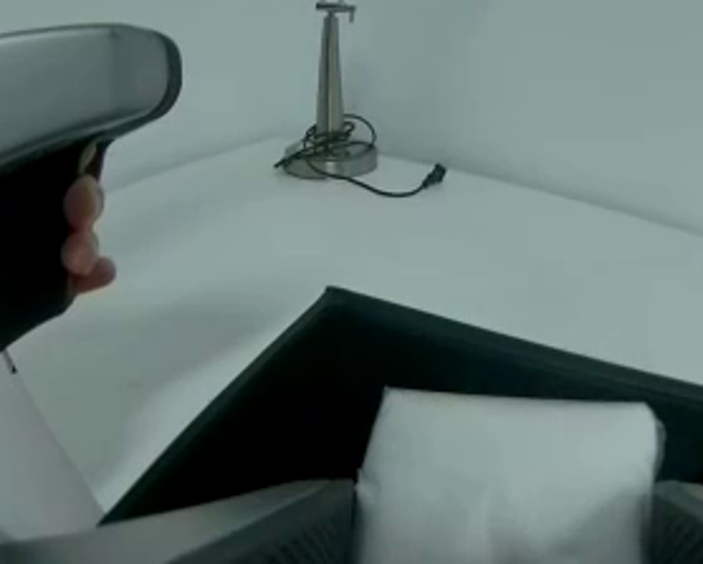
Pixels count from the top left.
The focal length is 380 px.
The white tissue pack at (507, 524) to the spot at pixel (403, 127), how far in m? 0.687 m
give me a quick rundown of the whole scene A white table stands against pale walls, with a metal stand and a coiled dark cable near its back corner. A dark open box or tray is in the foreground with a pale object in front of it. On the left, a hand is gripping a dark and grey device.
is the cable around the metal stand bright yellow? No, the cable around the stand is dark, close to black.
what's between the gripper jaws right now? A soft-looking white rectangular item sits between the two jaws.
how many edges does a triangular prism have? A triangular prism has nine edges.
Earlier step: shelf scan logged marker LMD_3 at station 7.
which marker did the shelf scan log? The shelf scan logged marker LMD_3.
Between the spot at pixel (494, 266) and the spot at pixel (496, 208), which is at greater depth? the spot at pixel (496, 208)
